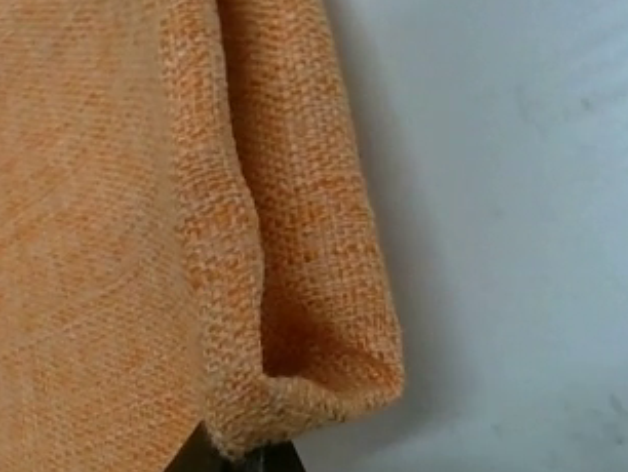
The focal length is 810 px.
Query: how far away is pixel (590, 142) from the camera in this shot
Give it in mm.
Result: In this image, the depth of pixel (590, 142) is roughly 142 mm.
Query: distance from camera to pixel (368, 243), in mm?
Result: Looking through the camera, pixel (368, 243) is about 140 mm away.
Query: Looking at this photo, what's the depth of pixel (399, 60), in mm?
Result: The estimated depth of pixel (399, 60) from the camera is 159 mm.
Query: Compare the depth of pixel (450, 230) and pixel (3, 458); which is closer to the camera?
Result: For pixel (450, 230) versus pixel (3, 458), closer to the camera is pixel (450, 230).
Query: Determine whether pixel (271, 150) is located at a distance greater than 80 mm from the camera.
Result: yes
